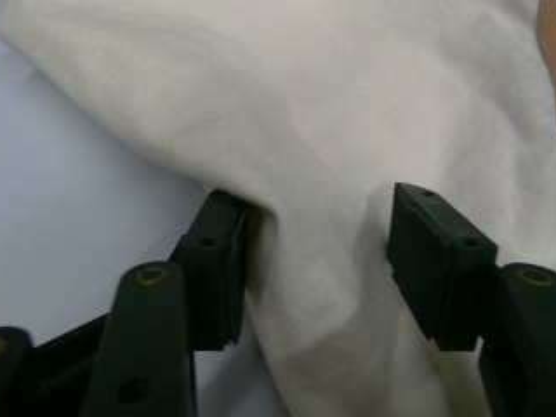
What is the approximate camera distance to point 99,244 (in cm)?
10.9

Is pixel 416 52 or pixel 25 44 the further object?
pixel 416 52

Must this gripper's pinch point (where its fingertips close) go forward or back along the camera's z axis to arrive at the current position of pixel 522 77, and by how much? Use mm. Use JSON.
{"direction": "forward", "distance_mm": 25}

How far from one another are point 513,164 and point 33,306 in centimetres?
15.3

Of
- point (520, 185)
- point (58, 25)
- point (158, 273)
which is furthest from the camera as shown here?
point (520, 185)

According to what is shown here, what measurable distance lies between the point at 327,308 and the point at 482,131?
89mm

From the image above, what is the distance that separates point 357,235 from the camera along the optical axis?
0.323 feet

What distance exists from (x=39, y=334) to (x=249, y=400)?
0.058 meters

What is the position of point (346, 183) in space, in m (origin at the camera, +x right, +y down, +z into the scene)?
(0.020, -0.007, 0.108)

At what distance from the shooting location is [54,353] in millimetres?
62

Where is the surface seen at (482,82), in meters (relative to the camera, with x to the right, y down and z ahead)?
(0.075, -0.046, 0.135)

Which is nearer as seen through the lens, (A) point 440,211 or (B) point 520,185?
(A) point 440,211

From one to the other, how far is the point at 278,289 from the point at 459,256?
1.52 inches

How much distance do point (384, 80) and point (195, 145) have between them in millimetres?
71

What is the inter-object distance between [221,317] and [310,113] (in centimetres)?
7.1

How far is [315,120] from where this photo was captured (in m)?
0.116

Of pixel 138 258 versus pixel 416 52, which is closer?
pixel 138 258

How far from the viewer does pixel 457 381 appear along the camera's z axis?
0.298ft

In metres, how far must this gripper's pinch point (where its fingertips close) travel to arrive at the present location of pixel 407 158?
0.033

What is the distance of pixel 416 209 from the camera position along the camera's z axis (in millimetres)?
84

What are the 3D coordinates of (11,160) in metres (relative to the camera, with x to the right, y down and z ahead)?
(-0.079, -0.014, 0.114)

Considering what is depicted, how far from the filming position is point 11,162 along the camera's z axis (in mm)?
114

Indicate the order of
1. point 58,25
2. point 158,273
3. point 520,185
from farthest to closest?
1. point 520,185
2. point 58,25
3. point 158,273

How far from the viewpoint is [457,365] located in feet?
0.302

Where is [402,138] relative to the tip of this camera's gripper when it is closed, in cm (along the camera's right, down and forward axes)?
(2.4, -2.8, 0.4)

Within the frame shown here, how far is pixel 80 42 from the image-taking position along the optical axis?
96 mm

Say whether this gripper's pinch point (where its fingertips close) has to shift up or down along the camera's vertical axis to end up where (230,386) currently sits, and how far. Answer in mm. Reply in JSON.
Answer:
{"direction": "down", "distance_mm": 40}
